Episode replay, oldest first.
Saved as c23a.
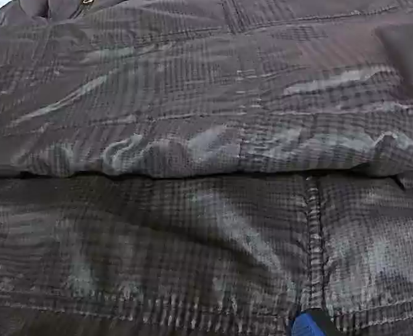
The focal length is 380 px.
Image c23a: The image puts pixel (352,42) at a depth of 7.0 inches.
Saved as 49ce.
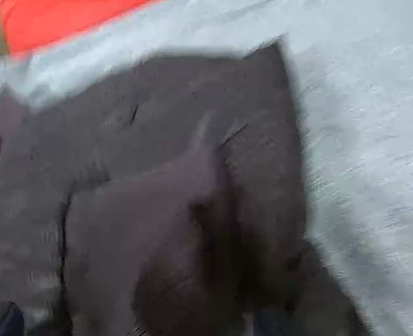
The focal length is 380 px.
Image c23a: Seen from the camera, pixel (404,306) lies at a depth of 3.8 inches.
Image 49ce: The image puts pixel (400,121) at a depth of 7.7 inches.
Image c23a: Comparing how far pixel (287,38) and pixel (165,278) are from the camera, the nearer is pixel (165,278).
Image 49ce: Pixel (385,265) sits 5.9 inches from the camera.
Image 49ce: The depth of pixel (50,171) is 9.7 inches.
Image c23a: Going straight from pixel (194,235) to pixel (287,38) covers 5.3 inches.
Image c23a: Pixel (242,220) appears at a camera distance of 5.0 inches.
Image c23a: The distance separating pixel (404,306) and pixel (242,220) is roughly 2.4 inches.
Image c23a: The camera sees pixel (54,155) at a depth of 6.1 inches.
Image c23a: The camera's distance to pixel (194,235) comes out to 5.0 inches.
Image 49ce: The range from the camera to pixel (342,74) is 9.2 inches.
